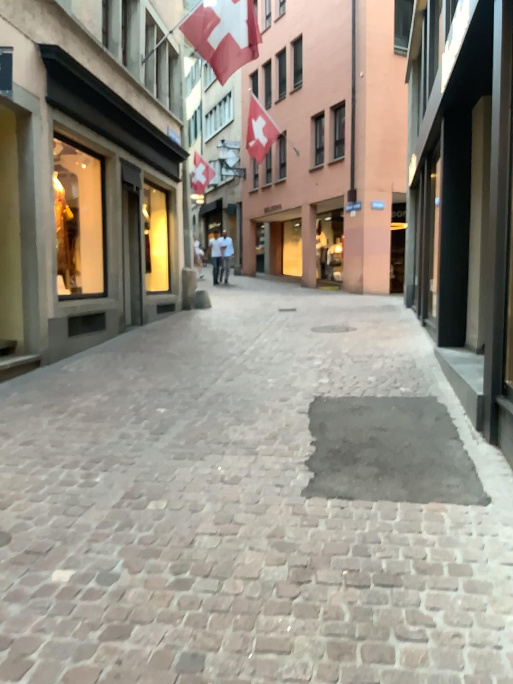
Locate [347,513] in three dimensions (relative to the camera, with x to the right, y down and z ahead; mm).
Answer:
(441, 857, 2762)

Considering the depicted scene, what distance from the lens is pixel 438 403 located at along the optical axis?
4.51 m

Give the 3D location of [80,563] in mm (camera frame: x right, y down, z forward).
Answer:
(-730, 955, 2396)

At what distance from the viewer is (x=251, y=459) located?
349 cm

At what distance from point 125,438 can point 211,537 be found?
1528 mm

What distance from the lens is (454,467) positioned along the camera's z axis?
3.25 meters

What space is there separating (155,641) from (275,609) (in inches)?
16.9

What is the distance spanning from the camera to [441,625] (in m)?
1.93

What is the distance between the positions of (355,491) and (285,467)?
19.6 inches

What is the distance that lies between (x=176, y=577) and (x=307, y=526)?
2.21 feet

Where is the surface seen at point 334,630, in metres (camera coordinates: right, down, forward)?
(0.26, 0.99, 1.92)

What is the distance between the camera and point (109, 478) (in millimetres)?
3260

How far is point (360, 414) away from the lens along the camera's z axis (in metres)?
4.36

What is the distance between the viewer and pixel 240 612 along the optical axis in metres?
2.04

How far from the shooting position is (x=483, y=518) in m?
2.66

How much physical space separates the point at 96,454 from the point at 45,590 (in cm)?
145

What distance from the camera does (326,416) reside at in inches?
170
